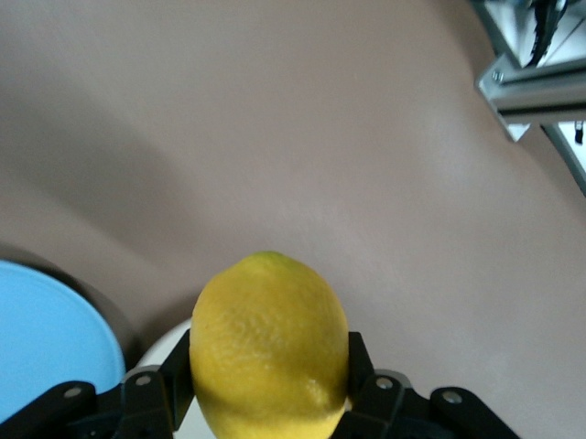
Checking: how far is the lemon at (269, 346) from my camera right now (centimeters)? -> 12.2 centimeters.
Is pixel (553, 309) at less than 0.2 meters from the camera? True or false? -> False.
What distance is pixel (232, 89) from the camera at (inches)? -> 11.2 inches.
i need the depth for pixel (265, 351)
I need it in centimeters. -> 12.1 centimeters.
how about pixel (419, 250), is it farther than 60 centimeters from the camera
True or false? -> False.
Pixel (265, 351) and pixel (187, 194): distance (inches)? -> 7.9 inches.
